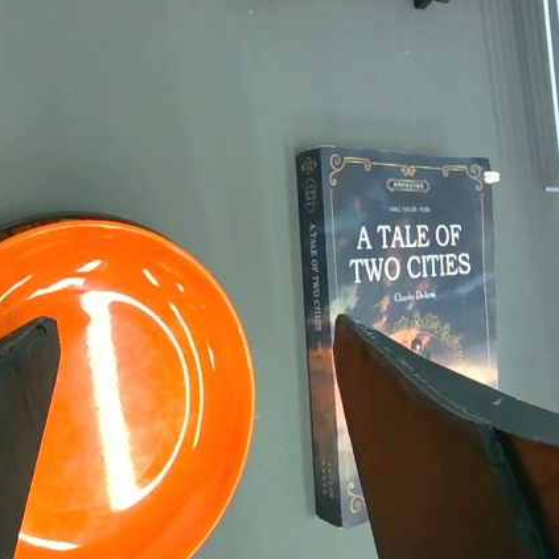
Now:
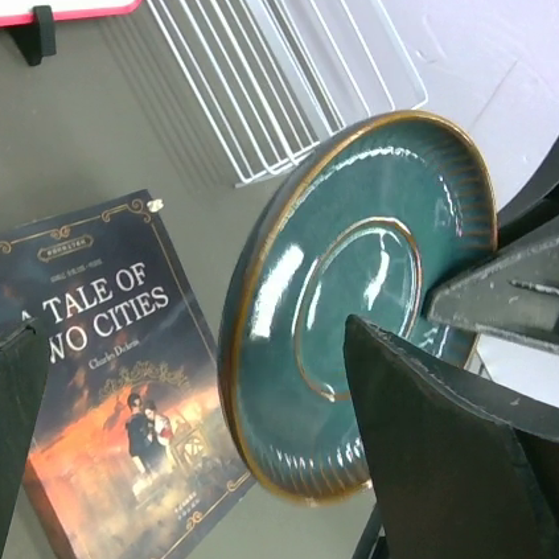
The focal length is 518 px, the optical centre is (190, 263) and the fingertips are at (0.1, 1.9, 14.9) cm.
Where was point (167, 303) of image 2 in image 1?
[468, 272]
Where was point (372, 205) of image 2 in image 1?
out of view
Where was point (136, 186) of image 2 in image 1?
[478, 153]
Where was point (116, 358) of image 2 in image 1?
[415, 301]
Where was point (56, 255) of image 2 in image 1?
[399, 189]
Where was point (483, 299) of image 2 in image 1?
out of view
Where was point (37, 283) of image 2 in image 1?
[379, 207]
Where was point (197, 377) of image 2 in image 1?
[469, 351]
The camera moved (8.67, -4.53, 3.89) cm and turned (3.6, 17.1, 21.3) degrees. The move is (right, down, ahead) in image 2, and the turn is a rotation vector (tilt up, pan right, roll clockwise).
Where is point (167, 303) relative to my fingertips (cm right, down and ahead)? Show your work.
Match in image 1: (468, 272)
Lens distortion: small
Without the rotation = (468, 272) rotated by (-3.6, -17.1, -21.3) degrees = (286, 237)
Shift in x = 286 - 167 = 119 px
Pixels from centre = 286 - 190 = 96 px
Depth = (focal length · move right - pixels from centre · move ahead) / shift = (518 · 8.67 - 96 · 3.89) / 119 = (4491.06 - 373.44) / 119 = 4117.62 / 119 = 34.6 cm
Right of the camera = (x - centre x) · depth / focal length = (167 - 190) · 34.6 / 518 = -1.5 cm
Down from the camera = (y - centre y) · depth / focal length = (303 - 263) · 34.6 / 518 = 2.7 cm
Offset = (right, down, depth) - fingertips = (-1.5, 2.7, 34.6) - (0.1, 1.9, 14.9) = (-1.6, 0.8, 19.7) cm
Between the fingers? no
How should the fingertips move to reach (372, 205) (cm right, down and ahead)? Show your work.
Match in image 1: out of view, so can't triangulate
Depth by eye ≈ 17.8 cm
Right of the camera = (x - centre x) · depth / focal length = (372 - 190) · 17.8 / 518 = 6.3 cm
Down from the camera = (y - centre y) · depth / focal length = (205 - 263) · 17.8 / 518 = -2.0 cm
Offset = (right, down, depth) - fingertips = (6.3, -2.0, 17.8) - (0.1, 1.9, 14.9) = (6.2, -3.9, 2.9) cm
Between the fingers? no
